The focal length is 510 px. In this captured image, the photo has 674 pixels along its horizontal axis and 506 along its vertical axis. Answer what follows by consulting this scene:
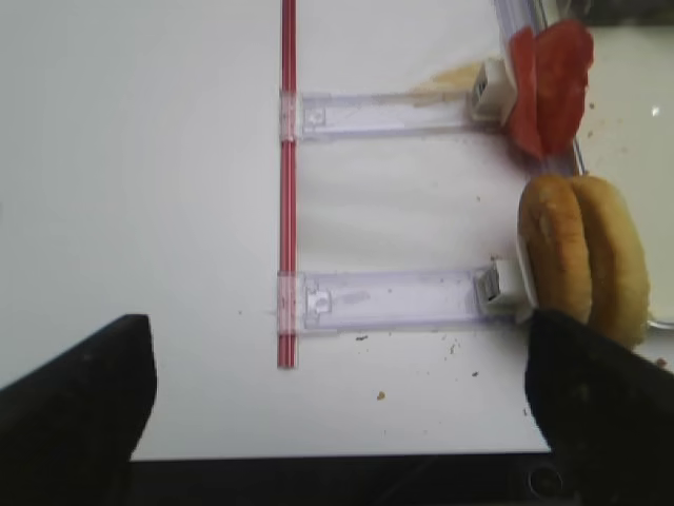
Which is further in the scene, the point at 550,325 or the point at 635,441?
the point at 550,325

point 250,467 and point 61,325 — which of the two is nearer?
point 250,467

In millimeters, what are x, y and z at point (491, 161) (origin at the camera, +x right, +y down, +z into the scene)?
(104, -45, 350)

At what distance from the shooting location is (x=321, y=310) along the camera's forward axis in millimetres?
314

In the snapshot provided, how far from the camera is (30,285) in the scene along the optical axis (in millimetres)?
326

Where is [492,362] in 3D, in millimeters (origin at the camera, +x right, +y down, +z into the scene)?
(89, 77, 300)

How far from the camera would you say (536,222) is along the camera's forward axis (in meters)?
0.25

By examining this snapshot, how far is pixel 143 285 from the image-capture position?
32.4 cm

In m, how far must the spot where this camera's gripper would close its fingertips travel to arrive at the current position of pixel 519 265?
0.18

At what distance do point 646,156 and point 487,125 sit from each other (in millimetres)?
105

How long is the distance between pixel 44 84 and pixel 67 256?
14.4 centimetres

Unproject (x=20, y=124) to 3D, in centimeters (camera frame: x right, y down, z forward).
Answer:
(-22.8, -7.5, 37.4)

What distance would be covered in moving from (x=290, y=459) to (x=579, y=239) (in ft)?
0.62

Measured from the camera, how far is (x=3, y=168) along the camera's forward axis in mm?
360

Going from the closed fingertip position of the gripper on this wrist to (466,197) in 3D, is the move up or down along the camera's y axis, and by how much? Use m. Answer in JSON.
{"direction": "up", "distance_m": 0.048}

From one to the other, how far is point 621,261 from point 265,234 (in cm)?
20.3

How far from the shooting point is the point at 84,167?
35.9 cm

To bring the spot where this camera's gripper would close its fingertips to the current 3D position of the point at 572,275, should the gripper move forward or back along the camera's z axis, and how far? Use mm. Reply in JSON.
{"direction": "forward", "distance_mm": 109}

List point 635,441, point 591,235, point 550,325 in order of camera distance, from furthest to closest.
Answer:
point 591,235 → point 550,325 → point 635,441

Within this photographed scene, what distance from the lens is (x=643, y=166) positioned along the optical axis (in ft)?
1.13

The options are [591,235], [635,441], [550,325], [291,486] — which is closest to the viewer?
[635,441]

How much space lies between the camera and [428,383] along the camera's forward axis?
29.7 cm

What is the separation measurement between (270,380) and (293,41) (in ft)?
0.82

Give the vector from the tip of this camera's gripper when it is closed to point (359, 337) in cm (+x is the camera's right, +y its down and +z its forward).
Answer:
(1.2, 3.7, 18.7)

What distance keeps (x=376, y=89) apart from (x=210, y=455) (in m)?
0.26

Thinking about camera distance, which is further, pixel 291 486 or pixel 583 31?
pixel 583 31

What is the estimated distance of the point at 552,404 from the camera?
10.8cm
